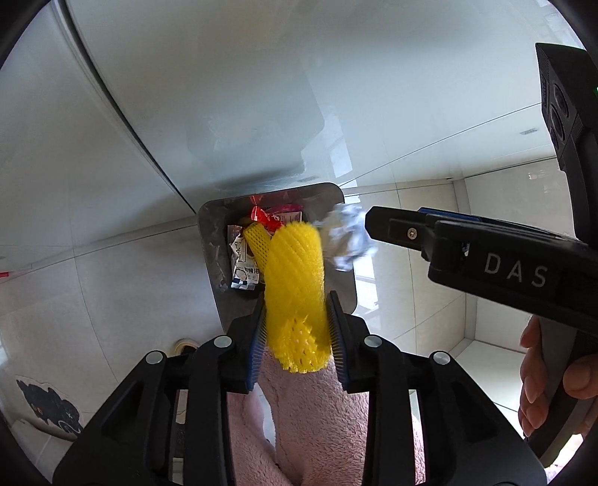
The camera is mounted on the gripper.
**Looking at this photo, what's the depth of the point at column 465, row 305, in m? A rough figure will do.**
~1.00 m

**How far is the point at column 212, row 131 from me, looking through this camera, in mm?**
~156 mm

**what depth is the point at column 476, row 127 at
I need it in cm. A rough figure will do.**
~22 cm

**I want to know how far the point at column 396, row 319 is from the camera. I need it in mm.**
~819 mm

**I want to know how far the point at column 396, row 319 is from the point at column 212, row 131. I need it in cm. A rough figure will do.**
~90 cm

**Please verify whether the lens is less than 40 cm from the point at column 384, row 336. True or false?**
false

